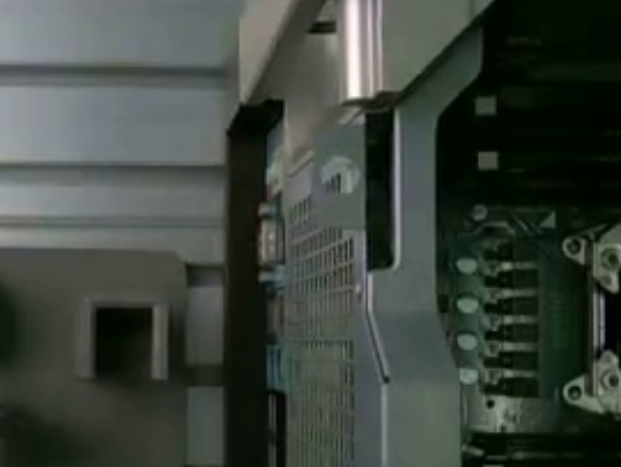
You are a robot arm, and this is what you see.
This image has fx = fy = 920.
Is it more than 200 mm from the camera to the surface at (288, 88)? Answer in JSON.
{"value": true}
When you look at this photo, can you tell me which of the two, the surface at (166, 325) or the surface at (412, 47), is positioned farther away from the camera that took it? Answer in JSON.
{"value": "surface at (166, 325)"}
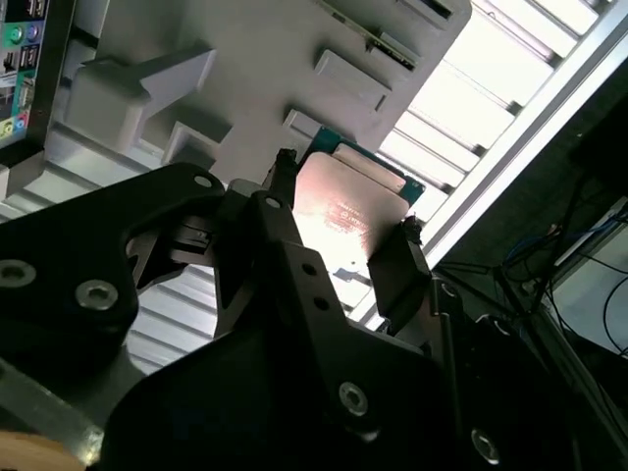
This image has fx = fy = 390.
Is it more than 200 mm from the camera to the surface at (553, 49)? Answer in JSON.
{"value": true}
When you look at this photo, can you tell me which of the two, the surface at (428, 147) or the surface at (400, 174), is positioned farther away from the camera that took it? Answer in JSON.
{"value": "surface at (428, 147)"}
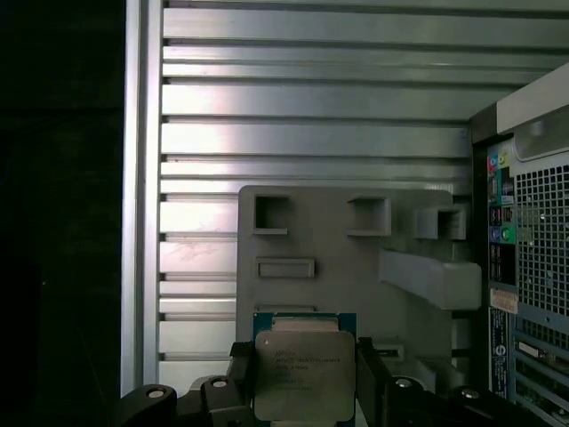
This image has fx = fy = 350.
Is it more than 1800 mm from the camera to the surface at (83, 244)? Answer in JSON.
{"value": false}
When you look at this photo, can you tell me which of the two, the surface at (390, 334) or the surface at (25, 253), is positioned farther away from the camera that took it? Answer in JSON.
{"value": "surface at (25, 253)"}
